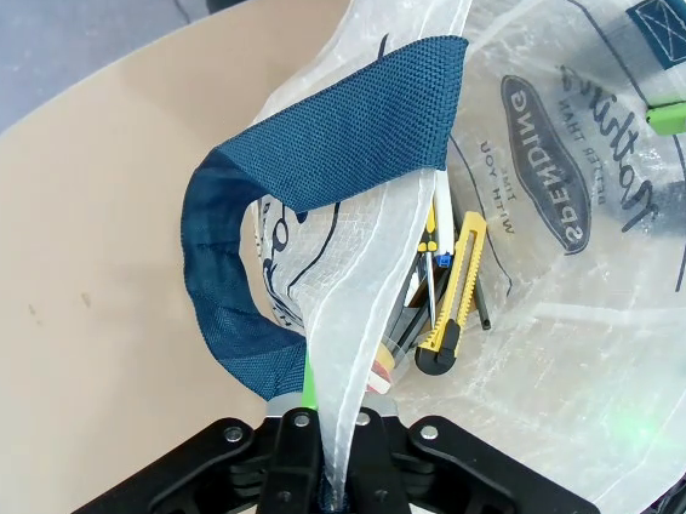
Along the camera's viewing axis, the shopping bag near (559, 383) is 0.229 m out.
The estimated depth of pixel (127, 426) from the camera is 0.337 m.
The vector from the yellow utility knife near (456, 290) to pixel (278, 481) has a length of 0.274 m.
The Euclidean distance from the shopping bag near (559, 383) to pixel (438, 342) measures 0.114 m.
